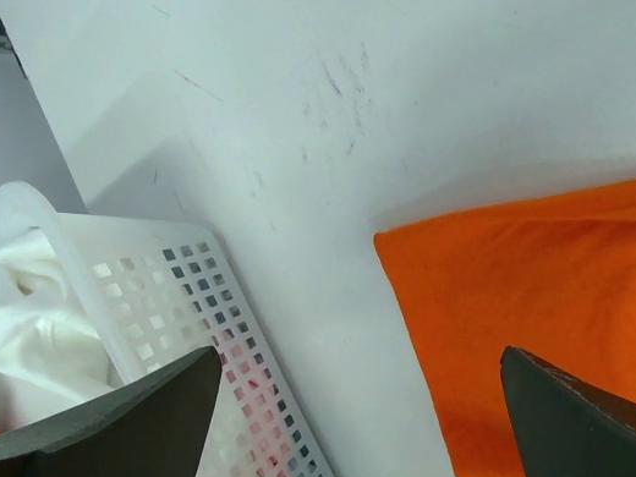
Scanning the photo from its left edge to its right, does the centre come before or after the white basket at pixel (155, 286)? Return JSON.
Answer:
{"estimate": "after"}
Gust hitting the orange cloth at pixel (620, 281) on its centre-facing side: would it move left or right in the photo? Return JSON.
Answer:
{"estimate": "right"}
